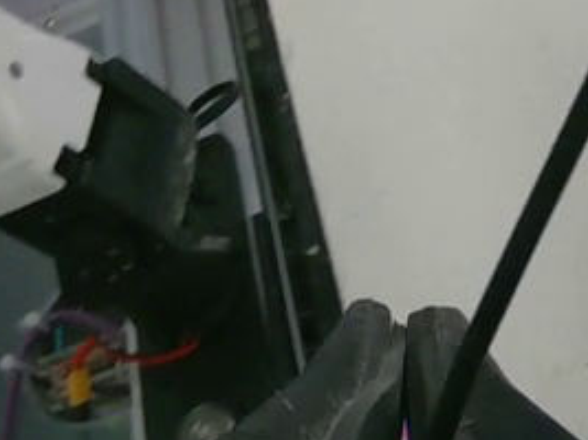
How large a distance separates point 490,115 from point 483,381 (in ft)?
1.408

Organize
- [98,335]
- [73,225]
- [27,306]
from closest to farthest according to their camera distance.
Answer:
[73,225] < [98,335] < [27,306]

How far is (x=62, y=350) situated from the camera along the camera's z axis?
1.751 ft

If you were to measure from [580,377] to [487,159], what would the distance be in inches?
5.29

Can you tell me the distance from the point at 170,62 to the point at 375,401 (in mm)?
562

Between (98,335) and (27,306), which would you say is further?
(27,306)

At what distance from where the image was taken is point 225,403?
48.1 cm

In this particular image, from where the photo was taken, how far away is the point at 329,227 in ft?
1.717

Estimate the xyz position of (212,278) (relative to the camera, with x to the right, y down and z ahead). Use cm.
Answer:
(-3.8, 2.9, 48.3)

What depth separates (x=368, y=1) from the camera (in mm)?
602

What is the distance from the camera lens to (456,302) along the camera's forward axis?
1.527 feet

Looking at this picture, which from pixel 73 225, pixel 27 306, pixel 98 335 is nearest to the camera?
pixel 73 225

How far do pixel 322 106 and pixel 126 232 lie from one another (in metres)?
0.190

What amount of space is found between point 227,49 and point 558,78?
22.2 cm

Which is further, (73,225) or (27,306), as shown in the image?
(27,306)

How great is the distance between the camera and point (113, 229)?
418 millimetres

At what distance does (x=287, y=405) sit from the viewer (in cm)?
9.9

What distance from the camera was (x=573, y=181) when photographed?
475 mm

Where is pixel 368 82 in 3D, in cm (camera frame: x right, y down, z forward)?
(4.6, -8.2, 56.6)

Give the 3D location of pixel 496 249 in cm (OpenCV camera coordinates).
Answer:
(10.2, 1.5, 47.2)

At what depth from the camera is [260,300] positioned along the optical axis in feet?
1.672

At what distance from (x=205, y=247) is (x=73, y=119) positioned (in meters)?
0.098
